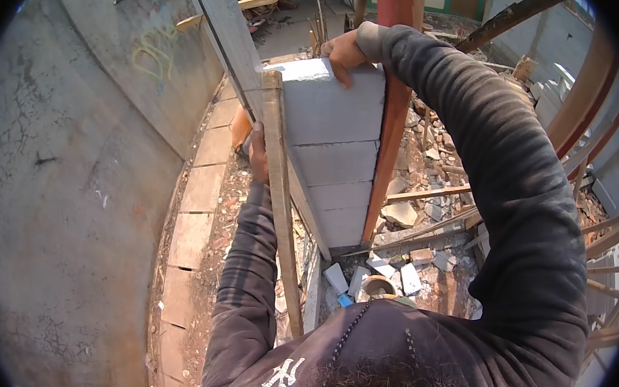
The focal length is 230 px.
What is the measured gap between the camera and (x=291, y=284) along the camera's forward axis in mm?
497

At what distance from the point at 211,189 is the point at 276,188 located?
7.118 ft

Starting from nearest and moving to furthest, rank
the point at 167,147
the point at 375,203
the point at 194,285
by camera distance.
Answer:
the point at 375,203 → the point at 194,285 → the point at 167,147

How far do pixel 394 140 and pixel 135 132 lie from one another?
8.215 ft

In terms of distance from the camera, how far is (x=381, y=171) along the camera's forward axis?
62.4 cm

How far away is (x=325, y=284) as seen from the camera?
1.473m

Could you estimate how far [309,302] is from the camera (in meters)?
1.275

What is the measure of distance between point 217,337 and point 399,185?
5.333ft

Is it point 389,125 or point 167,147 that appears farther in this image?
point 167,147

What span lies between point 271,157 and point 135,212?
6.618 ft

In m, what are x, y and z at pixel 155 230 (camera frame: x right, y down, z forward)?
(-1.662, 0.380, 2.002)

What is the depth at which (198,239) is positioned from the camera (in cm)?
198.3

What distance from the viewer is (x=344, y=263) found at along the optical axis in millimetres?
1512

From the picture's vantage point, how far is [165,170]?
219.2 cm

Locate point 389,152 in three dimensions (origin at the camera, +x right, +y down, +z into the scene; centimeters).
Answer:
(20.4, -10.6, 54.1)

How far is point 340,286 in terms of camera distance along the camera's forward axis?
55.51 inches

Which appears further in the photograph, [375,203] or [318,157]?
[375,203]

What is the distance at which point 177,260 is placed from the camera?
188.4 cm

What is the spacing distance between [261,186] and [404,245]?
1363 mm

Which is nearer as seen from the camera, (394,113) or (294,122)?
(394,113)

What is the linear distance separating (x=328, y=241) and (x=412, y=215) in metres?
0.699

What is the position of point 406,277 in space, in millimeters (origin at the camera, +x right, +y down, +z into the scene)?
(663, 565, 1347)

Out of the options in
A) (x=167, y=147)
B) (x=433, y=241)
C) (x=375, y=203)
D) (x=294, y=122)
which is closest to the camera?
(x=294, y=122)
